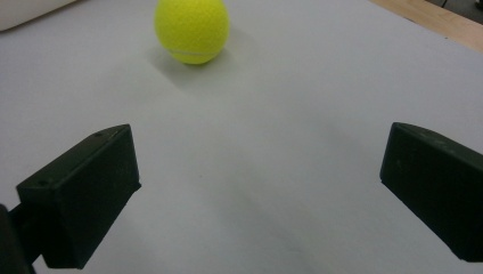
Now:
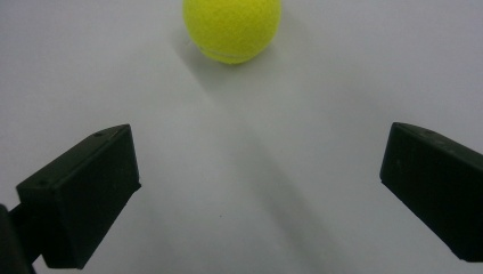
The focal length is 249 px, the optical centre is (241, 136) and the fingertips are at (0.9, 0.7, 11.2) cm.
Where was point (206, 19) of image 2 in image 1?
[173, 25]
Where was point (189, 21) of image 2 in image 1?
[160, 29]
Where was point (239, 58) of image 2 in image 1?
[202, 56]
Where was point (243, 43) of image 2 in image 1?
[202, 41]
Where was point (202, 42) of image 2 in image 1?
[171, 44]
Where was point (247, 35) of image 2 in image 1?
[205, 34]
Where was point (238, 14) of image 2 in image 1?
[196, 18]
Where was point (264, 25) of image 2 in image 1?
[217, 27]
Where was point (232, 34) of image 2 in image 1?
[193, 34]
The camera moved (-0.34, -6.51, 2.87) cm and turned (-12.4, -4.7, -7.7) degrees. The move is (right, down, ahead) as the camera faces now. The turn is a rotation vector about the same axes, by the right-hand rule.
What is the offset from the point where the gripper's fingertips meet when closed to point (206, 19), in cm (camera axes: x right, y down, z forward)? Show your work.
Same point in image 1: (173, 25)
Lens distortion: small
With the camera's turn undone = (173, 25) rotated by (12.4, 4.7, 7.7) degrees = (208, -53)
Disparity in y = -53 - 19 = -72 px
Pixels from centre = -53 - 136 = -189 px
Depth = (focal length * move down - pixels from centre * move ahead) / disparity = (249 * (-6.51) - (-189) * 2.87) / (-72) = (-1620.99 - (-542.43)) / (-72) = -1078.56 / (-72) = 15.0 cm
Right of the camera = (x - centre x) * depth / focal length = (206 - 241) * 15.0 / 249 = -2.1 cm
Down from the camera = (y - centre y) * depth / focal length = (19 - 136) * 15.0 / 249 = -7.0 cm
Offset = (right, down, depth) - fingertips = (-2.1, -7.0, 15.0) - (0.9, 0.7, 11.2) = (-3.0, -7.7, 3.8) cm
Between the fingers? no
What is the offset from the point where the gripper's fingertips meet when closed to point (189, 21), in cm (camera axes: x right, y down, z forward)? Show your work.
Same point in image 1: (160, 29)
Lens distortion: small
With the camera's turn undone = (160, 29) rotated by (12.4, 4.7, 7.7) degrees = (193, -49)
Disparity in y = -49 - 21 = -70 px
Pixels from centre = -49 - 136 = -185 px
Depth = (focal length * move down - pixels from centre * move ahead) / disparity = (249 * (-6.51) - (-185) * 2.87) / (-70) = (-1620.99 - (-530.95)) / (-70) = -1090.04 / (-70) = 15.6 cm
Right of the camera = (x - centre x) * depth / focal length = (189 - 241) * 15.6 / 249 = -3.3 cm
Down from the camera = (y - centre y) * depth / focal length = (21 - 136) * 15.6 / 249 = -7.2 cm
Offset = (right, down, depth) - fingertips = (-3.3, -7.2, 15.6) - (0.9, 0.7, 11.2) = (-4.2, -7.9, 4.4) cm
Between the fingers? no
